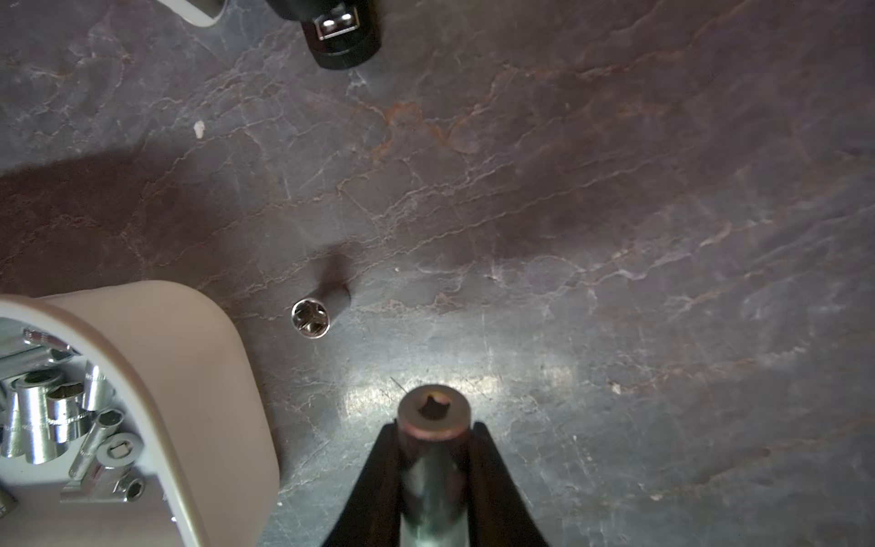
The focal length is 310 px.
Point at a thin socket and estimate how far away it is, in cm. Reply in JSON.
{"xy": [317, 310], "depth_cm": 13.4}
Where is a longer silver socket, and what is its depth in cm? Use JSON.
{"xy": [110, 418], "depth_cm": 17.6}
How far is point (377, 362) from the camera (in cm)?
16.3
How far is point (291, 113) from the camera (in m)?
0.141
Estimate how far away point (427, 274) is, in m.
0.150
